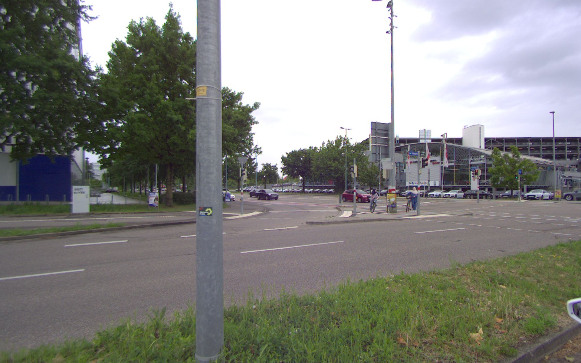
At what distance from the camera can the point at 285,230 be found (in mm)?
10475

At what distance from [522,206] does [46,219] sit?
1112 inches

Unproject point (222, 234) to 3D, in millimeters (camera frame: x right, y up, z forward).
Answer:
(-2230, -1559, 9499)

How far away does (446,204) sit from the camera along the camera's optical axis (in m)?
25.3

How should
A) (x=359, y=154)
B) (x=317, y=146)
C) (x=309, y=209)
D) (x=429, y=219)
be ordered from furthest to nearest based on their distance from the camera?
(x=359, y=154) → (x=317, y=146) → (x=309, y=209) → (x=429, y=219)

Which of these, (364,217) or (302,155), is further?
(302,155)

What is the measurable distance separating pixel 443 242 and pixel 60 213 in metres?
17.8

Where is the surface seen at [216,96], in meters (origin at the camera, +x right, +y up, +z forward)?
(-0.54, 0.59, 2.10)

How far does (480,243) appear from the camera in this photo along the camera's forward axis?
25.9 ft

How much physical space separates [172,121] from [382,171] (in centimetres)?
1580

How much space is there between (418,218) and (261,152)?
2728 centimetres

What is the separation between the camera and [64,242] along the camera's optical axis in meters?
8.19

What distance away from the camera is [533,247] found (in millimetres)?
6477

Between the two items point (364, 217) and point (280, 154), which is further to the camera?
point (280, 154)

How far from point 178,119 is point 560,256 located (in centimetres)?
2157

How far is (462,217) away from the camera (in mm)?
14909

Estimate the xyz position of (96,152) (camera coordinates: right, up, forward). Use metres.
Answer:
(-14.42, 2.24, 21.93)

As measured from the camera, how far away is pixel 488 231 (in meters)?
9.80

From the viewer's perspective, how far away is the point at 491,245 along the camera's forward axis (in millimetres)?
7602

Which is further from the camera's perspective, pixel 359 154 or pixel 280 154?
pixel 280 154

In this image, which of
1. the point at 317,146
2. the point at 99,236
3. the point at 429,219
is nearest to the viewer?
the point at 99,236

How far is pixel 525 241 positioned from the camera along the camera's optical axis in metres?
8.02

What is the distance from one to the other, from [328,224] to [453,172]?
63873mm
